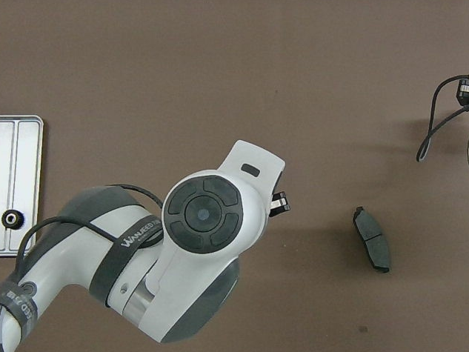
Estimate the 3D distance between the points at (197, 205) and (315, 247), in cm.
45.2
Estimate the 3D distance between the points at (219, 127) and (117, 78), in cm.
20.3
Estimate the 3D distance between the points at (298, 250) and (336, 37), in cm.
39.1
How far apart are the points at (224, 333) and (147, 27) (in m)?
0.559
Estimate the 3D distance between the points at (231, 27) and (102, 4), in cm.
23.9
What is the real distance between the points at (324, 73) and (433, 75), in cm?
19.5
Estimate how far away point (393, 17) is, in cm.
92.7
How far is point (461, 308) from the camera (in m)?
0.855
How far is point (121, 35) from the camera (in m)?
0.923
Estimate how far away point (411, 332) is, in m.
0.852
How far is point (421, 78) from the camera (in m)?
0.905
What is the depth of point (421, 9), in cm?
92.8
